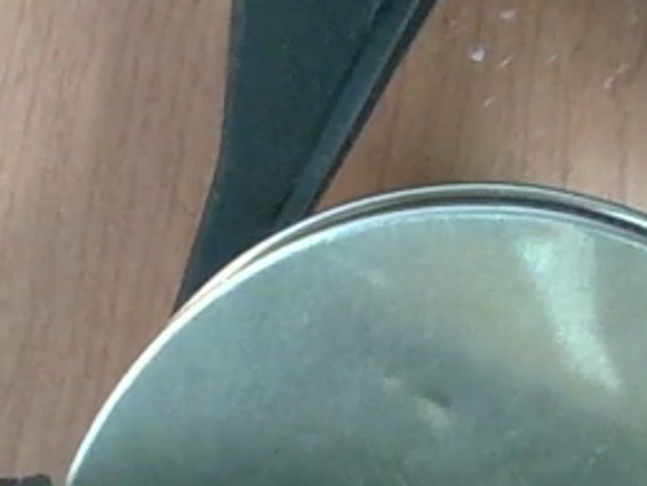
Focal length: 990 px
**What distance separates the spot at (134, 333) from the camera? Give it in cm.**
16.2 centimeters

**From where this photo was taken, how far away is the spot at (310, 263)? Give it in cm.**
9.1 centimeters

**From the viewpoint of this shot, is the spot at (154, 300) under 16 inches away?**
yes

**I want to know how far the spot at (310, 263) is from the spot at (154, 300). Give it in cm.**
7.5 centimeters

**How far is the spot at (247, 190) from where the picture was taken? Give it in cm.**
11.1 centimeters

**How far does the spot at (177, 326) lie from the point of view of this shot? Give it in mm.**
94 millimeters

